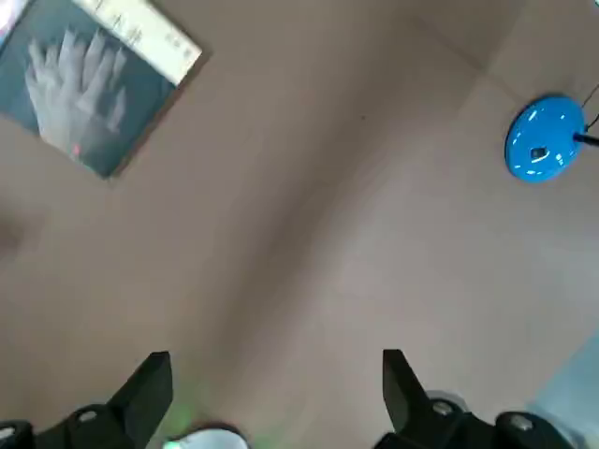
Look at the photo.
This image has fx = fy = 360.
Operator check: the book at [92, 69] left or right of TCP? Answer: Left.
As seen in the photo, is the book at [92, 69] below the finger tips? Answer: No.
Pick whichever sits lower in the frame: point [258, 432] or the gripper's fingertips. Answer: Point [258, 432].
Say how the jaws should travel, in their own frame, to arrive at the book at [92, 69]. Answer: Left by 24.4 cm / up by 21.0 cm / forward by 30.3 cm.
